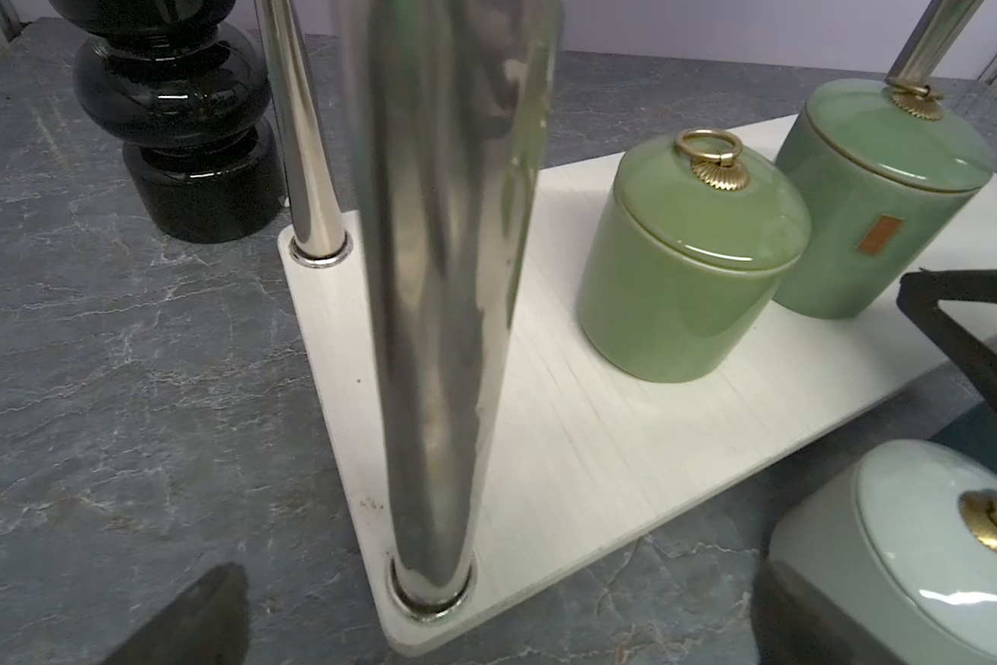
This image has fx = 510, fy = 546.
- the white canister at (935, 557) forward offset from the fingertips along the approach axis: 2 in.
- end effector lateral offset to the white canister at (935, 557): Right 6 in.
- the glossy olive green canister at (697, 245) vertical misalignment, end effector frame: Up 1 in.
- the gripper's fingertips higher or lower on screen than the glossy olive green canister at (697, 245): Lower.
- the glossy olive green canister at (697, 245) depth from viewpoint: 7 in.
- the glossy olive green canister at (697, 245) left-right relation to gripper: Right.
